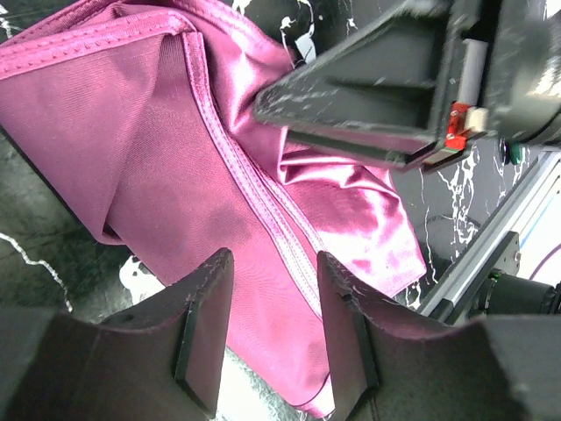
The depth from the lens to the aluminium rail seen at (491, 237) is 42.0 centimetres.
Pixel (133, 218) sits 14.3 centimetres from the camera.
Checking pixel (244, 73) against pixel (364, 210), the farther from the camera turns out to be pixel (364, 210).
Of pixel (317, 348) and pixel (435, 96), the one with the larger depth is pixel (317, 348).
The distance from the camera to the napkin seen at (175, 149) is 14.2 centimetres.
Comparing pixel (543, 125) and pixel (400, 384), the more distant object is pixel (543, 125).
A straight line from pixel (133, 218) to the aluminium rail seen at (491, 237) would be 42.5 centimetres long.
